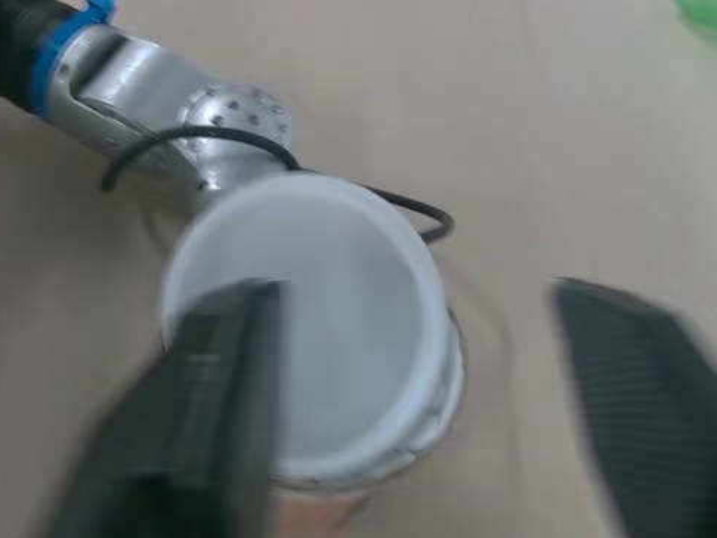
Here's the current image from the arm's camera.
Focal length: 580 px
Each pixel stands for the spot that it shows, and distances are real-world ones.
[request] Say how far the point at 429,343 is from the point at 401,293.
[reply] 1.1 centimeters
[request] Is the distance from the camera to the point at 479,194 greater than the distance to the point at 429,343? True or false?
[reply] true
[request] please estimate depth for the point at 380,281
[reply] 11.6 centimeters
